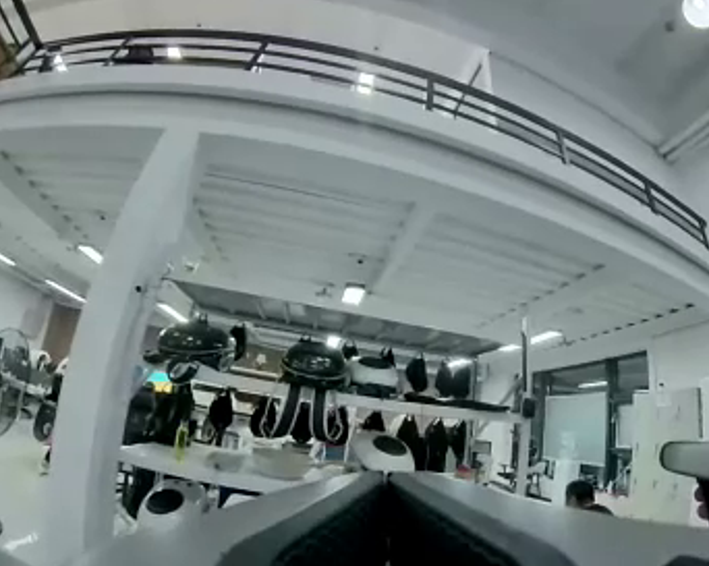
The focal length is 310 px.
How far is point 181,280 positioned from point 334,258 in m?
2.018

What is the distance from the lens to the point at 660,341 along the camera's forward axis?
3029 millimetres

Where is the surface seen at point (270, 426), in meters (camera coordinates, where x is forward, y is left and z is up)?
(1.214, 0.361, -0.590)

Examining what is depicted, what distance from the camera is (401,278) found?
3.506 metres

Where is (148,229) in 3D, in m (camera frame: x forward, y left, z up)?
(1.342, 0.957, 0.265)

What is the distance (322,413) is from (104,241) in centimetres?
375.0

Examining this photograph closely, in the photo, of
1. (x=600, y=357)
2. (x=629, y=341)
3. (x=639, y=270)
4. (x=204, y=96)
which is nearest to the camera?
(x=204, y=96)

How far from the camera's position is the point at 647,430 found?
8.337 feet

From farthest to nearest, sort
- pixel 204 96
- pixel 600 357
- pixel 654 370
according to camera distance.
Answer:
pixel 600 357 > pixel 654 370 > pixel 204 96

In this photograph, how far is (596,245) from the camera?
189.4 centimetres

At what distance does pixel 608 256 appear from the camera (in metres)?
1.969

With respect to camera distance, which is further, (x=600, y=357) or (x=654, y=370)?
(x=600, y=357)

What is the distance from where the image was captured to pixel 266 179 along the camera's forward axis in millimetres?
2304

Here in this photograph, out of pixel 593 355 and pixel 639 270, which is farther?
pixel 593 355

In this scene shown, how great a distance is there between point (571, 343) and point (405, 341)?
14.697ft

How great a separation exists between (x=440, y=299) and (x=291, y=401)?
3001mm

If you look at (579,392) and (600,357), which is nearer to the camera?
(600,357)

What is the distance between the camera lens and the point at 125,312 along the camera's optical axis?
1203 millimetres

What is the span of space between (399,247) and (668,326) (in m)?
3.852

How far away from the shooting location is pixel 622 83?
2.751 metres

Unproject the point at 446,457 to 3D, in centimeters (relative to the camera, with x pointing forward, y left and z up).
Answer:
(181.0, -59.7, -114.7)

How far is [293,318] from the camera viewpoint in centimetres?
182.2

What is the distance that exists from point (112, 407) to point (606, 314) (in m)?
5.019
